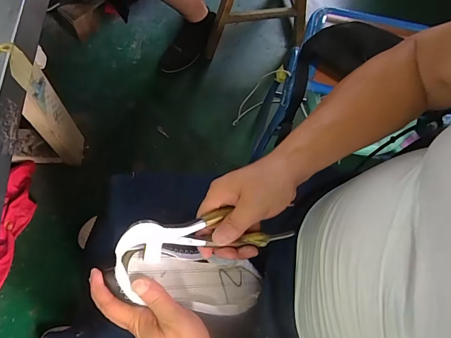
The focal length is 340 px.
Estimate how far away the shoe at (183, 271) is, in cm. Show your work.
Edge pixels: (105, 270), (259, 291)
Real size across the view ~ 18.2 cm
Size in the image = sqrt((259 - 105)**2 + (291 - 270)**2) = 155 px
Distance from the camera = focal length * real size / size in the image = 340 * 18.2 / 155 = 39.9 cm
